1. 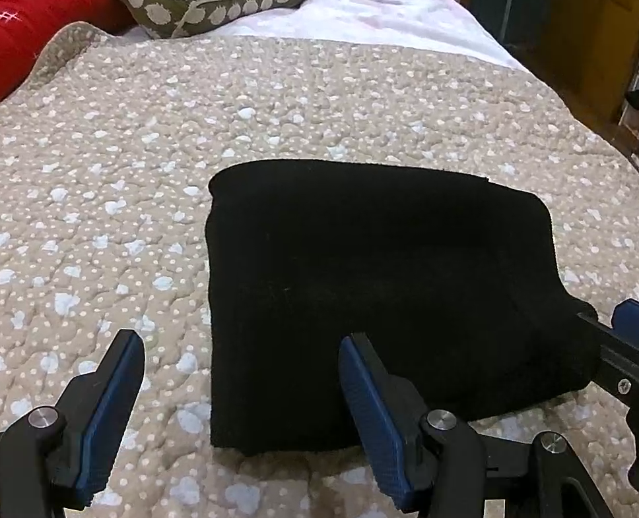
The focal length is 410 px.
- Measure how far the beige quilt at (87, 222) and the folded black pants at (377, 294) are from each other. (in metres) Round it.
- 0.21 m
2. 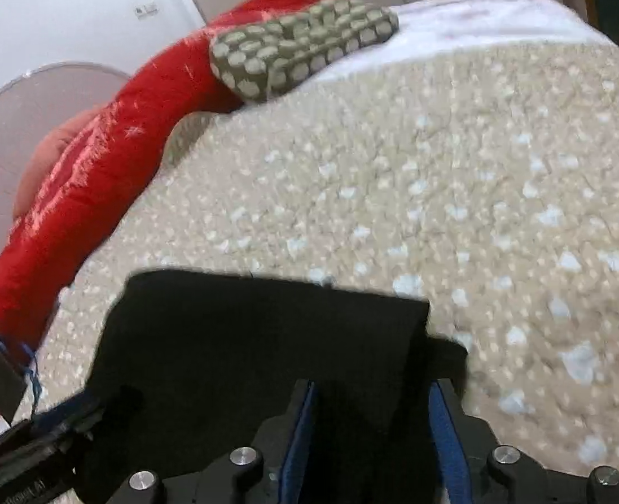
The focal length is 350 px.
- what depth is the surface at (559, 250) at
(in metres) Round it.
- 0.15 m
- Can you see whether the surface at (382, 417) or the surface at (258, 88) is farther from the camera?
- the surface at (258, 88)
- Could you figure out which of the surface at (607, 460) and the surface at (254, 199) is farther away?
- the surface at (254, 199)
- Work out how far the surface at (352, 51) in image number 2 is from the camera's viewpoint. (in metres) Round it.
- 0.65 m
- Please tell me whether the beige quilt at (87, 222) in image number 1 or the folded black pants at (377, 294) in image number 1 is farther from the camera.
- the beige quilt
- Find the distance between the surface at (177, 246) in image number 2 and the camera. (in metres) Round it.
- 0.36 m
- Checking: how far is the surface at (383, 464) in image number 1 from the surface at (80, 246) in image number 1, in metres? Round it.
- 0.24 m
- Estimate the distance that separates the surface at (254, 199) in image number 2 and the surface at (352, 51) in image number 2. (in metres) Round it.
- 0.51 m
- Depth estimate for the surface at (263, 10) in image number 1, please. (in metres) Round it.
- 0.65 m
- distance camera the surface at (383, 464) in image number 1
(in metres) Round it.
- 0.08 m
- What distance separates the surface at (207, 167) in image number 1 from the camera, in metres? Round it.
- 0.31 m
